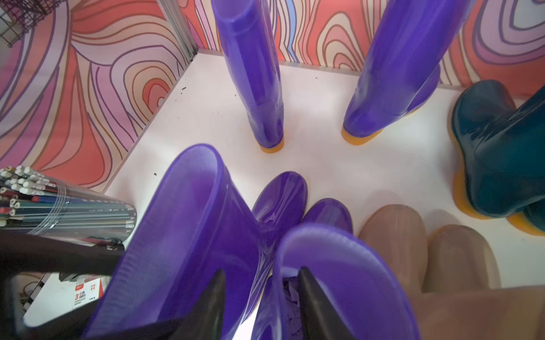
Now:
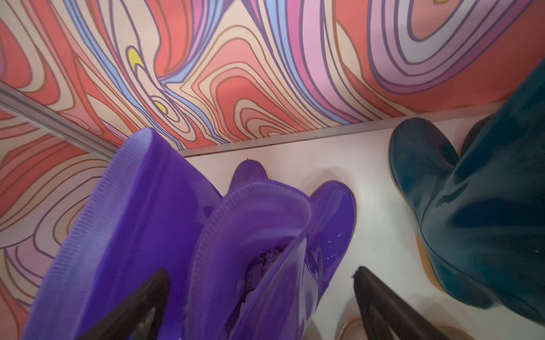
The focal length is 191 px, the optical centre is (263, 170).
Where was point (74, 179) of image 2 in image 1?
[150, 37]
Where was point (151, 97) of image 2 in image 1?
out of view
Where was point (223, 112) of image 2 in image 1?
[314, 22]
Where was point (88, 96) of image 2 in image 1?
out of view
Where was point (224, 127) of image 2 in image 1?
[304, 41]
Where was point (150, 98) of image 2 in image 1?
out of view
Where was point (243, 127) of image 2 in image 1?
[322, 47]
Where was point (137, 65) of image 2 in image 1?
out of view
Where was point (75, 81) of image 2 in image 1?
out of view
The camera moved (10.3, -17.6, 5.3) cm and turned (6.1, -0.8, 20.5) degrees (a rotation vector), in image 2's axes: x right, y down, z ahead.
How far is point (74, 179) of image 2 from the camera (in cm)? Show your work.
Same point in image 1: (150, 37)
Lens distortion: small, but non-square pixels can throw off triangulation
Estimated depth ≈ 49.3 cm
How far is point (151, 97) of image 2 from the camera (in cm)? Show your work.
Same point in image 1: out of view, so can't triangulate
Estimated depth ≈ 40.0 cm
